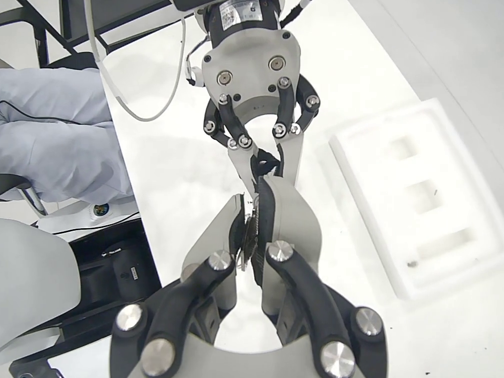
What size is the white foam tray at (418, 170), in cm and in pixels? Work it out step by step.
Real size ≈ 30.6 cm
Edges: (386, 113), (462, 282)
Apparent size = √((462 - 386)² + (282 - 113)²) = 185 px
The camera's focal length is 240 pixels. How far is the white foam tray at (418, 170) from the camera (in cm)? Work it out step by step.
Distance from the camera = focal length · real size / apparent size = 240 · 30.6 / 185 = 39.7 cm
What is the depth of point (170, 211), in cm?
46.0
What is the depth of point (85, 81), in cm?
63.8
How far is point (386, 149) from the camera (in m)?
0.413
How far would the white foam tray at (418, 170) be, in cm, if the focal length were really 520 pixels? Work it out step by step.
Distance from the camera = focal length · real size / apparent size = 520 · 30.6 / 185 = 86.0 cm
